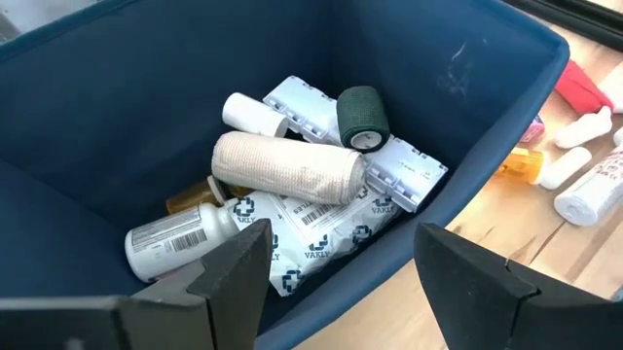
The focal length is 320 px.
The black roll at pixel (362,117) and the beige bandage roll at pixel (287,167) sit about 8.8 cm from each other.
Looking through the camera, the black roll at pixel (362,117) is about 30.8 cm away.
The white bottle at pixel (180,238) is at a depth of 35.5 cm.
Seen from the camera, of the beige bandage roll at pixel (287,167) and the surface at (296,33) the further one is the surface at (296,33).
Of the surface at (308,258) and the surface at (607,192), the one in front from the camera's view is the surface at (308,258).
The image puts the surface at (351,120) at a depth of 31.0 cm.
Looking through the camera, the surface at (568,209) is about 39.6 cm away.
In the real scene, the white bottle at pixel (180,238) and the surface at (607,192) are separated by 51.6 cm, point to point.
